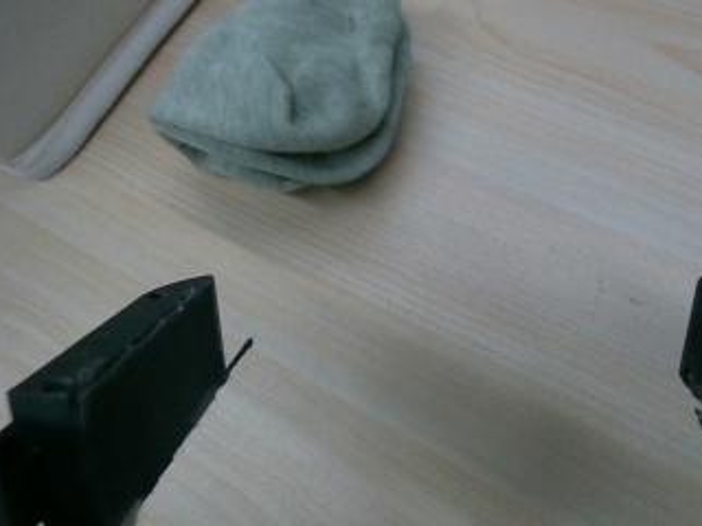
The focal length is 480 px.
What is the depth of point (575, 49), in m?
0.16
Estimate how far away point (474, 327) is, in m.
0.14
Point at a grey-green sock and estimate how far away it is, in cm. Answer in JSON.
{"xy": [275, 108], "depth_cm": 11.9}
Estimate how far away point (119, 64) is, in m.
0.18
